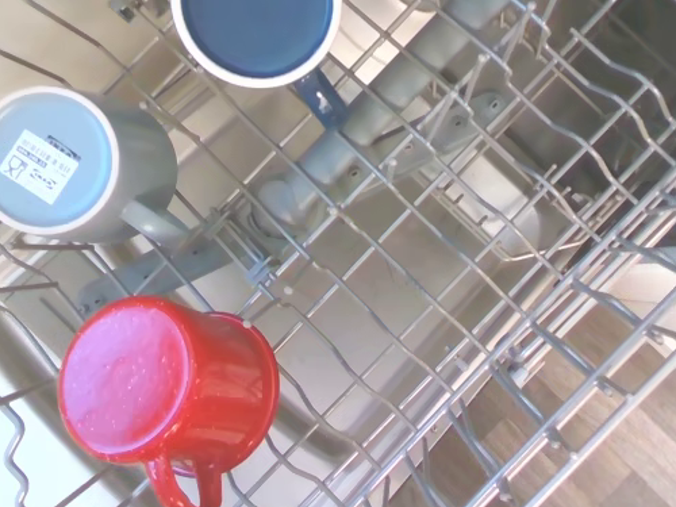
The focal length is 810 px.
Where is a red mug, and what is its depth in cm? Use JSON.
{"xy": [166, 399], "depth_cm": 37.9}
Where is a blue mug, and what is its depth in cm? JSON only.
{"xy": [257, 0], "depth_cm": 40.9}
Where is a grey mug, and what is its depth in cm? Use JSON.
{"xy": [66, 161], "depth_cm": 41.5}
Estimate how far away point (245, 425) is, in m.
0.423
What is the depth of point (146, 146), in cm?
44.3
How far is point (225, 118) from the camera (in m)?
0.812
